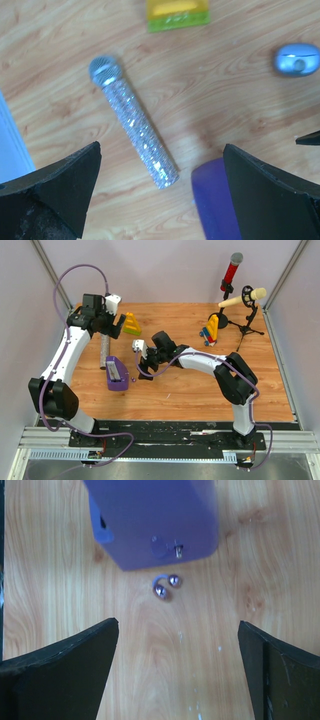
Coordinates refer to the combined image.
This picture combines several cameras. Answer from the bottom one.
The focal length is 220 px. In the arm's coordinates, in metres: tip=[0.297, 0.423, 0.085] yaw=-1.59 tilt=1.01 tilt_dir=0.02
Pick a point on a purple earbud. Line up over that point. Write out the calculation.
Purple earbud: pixel (160, 591)
Where the gripper would land: (184, 625)
Error right in the image ≈ -0.022 m
Error up in the image ≈ 0.033 m
Image right, in the arm's axes = (cos(yaw), sin(yaw)) = (cos(-1.59), sin(-1.59)) = (-0.019, -1.000)
Image up, in the arm's axes = (-sin(yaw), cos(yaw)) = (1.000, -0.019)
Move = error right × image right + error up × image up = -0.022 × (-0.019, -1.000) + 0.033 × (1.000, -0.019) = (0.033, 0.021) m
Goal = tip + move = (0.297, 0.423) + (0.033, 0.021) = (0.330, 0.444) m
Length of the move = √(0.033² + 0.021²) = 0.039 m
Lined up already (within 0.02 m)? 0.039 ≥ 0.02, so no
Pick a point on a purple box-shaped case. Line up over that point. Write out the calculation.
Purple box-shaped case: pixel (156, 520)
Where the gripper would land: (184, 625)
Error right in the image ≈ -0.012 m
Error up in the image ≈ 0.070 m
Image right, in the arm's axes = (cos(yaw), sin(yaw)) = (cos(-1.59), sin(-1.59)) = (-0.019, -1.000)
Image up, in the arm's axes = (-sin(yaw), cos(yaw)) = (1.000, -0.019)
Move = error right × image right + error up × image up = -0.012 × (-0.019, -1.000) + 0.070 × (1.000, -0.019) = (0.070, 0.011) m
Goal = tip + move = (0.297, 0.423) + (0.070, 0.011) = (0.367, 0.434) m
Length of the move = √(0.070² + 0.011²) = 0.071 m
Lined up already (within 0.02 m)? 0.071 ≥ 0.02, so no
